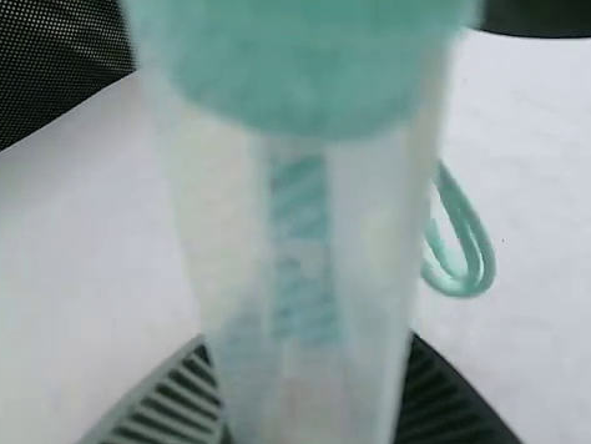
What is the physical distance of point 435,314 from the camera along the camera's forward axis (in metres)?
0.259

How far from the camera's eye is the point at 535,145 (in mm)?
301

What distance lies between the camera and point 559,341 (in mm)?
233

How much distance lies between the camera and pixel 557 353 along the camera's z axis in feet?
0.756

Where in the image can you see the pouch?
(297, 211)

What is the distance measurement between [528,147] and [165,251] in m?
0.215

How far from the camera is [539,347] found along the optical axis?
0.769 feet

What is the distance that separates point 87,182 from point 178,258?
0.121m

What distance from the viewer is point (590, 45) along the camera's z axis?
1.103 feet

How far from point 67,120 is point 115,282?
197mm

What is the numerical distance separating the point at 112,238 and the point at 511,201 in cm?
23.9

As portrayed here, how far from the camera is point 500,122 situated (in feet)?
1.048

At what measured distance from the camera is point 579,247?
0.256 metres

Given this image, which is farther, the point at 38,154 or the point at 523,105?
the point at 38,154

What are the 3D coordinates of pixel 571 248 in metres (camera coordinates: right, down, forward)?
(0.128, 0.012, 0.257)

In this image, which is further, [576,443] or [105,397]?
[105,397]

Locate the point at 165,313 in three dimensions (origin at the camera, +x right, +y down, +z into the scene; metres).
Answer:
(-0.070, 0.049, 0.310)
